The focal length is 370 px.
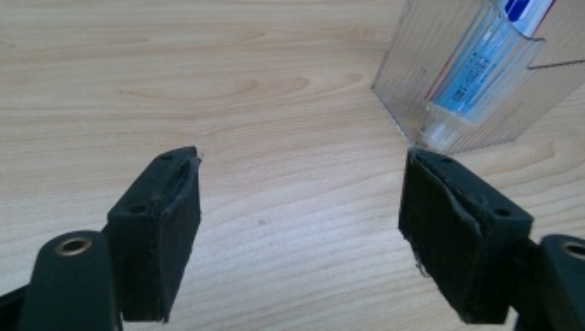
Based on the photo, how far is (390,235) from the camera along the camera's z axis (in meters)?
0.231

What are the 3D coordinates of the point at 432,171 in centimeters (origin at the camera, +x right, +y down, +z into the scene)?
(3.3, 0.1, 9.1)

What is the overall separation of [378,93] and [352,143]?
2.38 inches

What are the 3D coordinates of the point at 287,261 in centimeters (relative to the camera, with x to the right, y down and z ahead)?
(-0.3, 5.2, 20.4)

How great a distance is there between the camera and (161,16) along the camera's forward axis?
1.003 ft

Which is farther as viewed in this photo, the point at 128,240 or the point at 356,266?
the point at 356,266

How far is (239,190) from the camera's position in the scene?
0.733ft

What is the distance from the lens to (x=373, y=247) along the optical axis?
0.732 ft

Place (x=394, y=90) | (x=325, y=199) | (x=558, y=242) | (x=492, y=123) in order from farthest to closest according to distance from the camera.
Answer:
(x=394, y=90)
(x=492, y=123)
(x=325, y=199)
(x=558, y=242)

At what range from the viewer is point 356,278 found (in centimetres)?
20.9

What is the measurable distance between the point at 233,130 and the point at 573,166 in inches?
10.50

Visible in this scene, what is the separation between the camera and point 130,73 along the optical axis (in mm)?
259

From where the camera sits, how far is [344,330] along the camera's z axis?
191 mm

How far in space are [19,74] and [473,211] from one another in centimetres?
27.9

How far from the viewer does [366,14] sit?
14.98 inches

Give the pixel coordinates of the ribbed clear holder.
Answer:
(452, 76)

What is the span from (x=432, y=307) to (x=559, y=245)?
15.9 centimetres

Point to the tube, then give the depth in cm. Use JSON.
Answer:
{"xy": [496, 42], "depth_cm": 20.2}

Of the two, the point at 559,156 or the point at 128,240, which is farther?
the point at 559,156
